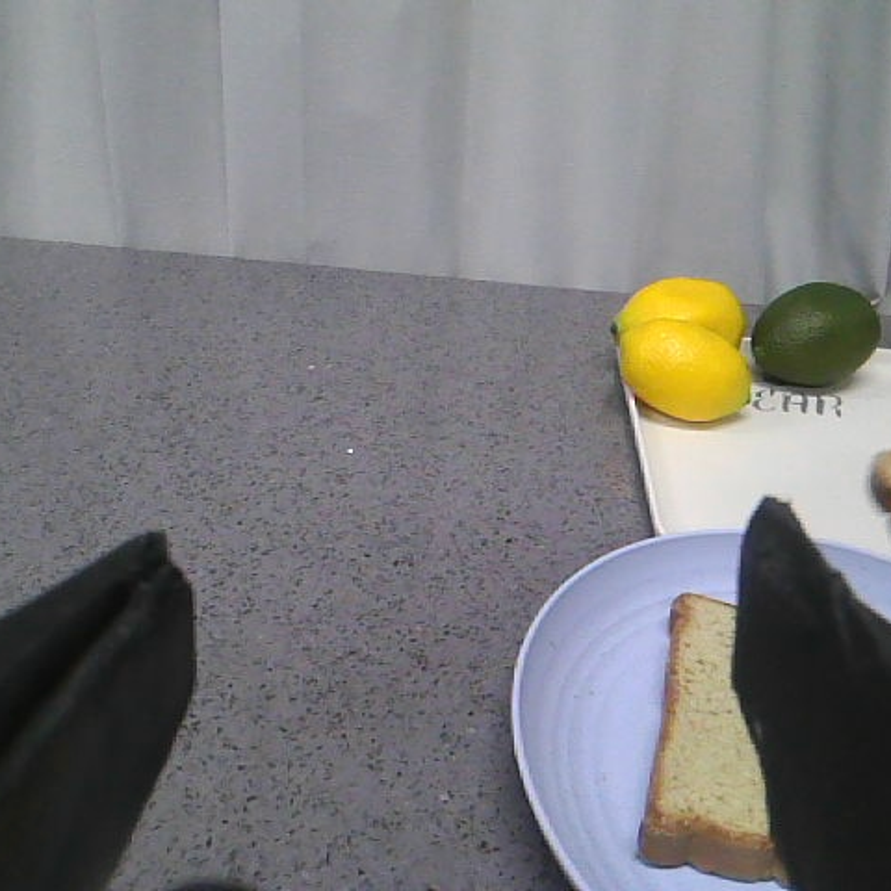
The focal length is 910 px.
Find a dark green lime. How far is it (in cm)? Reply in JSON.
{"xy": [815, 333], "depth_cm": 57.0}
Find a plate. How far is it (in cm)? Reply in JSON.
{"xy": [585, 706], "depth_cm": 34.1}
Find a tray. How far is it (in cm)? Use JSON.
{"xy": [804, 446], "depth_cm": 53.8}
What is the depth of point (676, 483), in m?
0.492
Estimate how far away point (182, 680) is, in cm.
10.2
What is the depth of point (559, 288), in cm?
74.2
